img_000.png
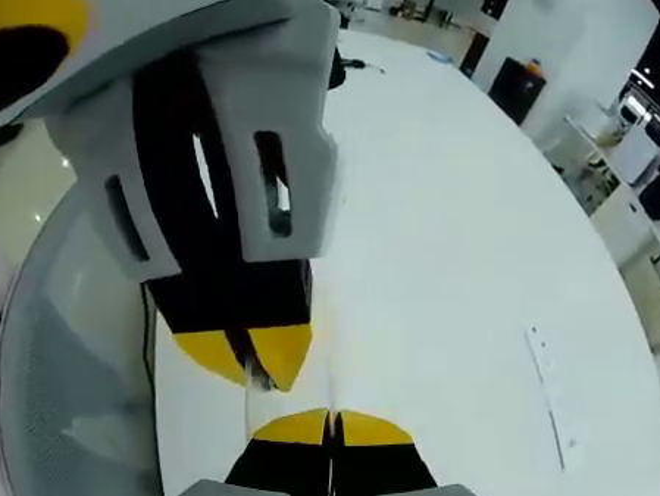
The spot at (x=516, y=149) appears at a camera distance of 927 mm.
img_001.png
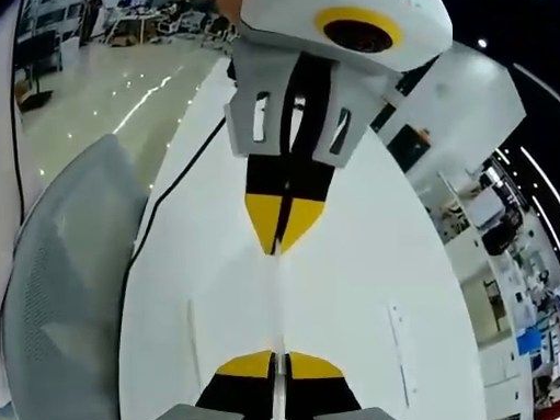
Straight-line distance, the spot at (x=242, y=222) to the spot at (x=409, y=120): 3137 mm.
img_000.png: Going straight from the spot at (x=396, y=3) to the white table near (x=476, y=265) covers 6467 mm.
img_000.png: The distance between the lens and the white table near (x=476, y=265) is 526 mm.
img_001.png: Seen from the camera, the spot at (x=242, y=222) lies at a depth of 482 mm.
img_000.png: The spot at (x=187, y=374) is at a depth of 318 mm.
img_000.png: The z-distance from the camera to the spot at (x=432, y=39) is 4486 mm.
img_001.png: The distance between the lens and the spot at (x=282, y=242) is 155 mm.
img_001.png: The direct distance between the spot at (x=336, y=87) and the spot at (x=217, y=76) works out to 1170 mm.
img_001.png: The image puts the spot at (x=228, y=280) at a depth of 383 mm.
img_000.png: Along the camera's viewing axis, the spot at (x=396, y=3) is 4652 mm out.
